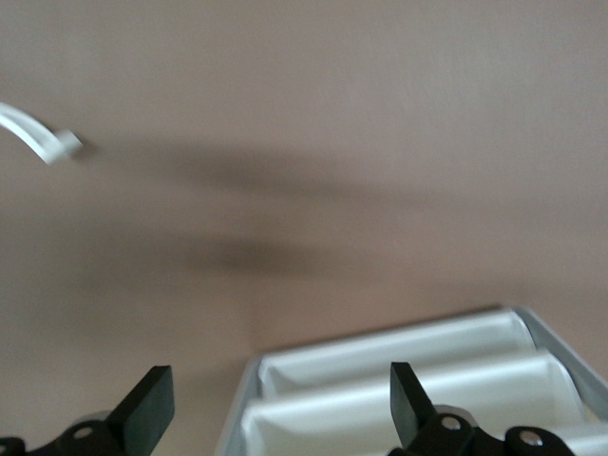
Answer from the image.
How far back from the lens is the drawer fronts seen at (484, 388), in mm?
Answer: It's 286 millimeters away.
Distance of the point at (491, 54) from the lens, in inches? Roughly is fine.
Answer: 12 inches from the camera.
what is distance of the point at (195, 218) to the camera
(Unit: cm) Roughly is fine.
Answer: Depth: 35 centimeters.
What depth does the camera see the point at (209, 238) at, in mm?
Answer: Somewhere near 355 millimeters.
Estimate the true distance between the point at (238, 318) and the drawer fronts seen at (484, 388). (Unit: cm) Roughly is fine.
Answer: 23 centimeters or so.
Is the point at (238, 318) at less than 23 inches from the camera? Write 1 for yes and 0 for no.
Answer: 1
